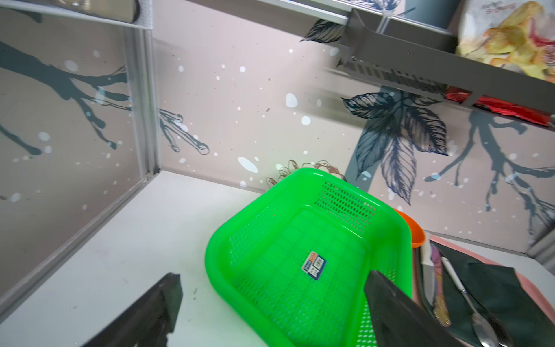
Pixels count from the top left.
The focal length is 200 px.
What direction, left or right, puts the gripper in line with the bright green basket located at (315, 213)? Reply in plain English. With the gripper as reference, the bright green basket sits to the right.
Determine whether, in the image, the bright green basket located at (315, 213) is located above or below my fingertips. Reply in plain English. In the image, the bright green basket located at (315, 213) is above the fingertips.
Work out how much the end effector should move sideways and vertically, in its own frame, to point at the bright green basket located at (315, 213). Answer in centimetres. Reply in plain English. The in-plane displacement from the gripper axis to the bright green basket located at (315, 213) amounts to 10.8 centimeters right and 23.8 centimeters down.
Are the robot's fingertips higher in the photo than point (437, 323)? Yes.
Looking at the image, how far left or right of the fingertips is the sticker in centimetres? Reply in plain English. Lining my fingers up with the sticker takes a sideways move of 8.2 centimeters right.
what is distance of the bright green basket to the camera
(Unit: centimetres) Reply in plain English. The bright green basket lies at roughly 50.9 centimeters from the camera.
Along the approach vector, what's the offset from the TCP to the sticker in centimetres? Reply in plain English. Depth-wise, along the approach, the sticker lies in front of the fingers by 20.6 centimeters.
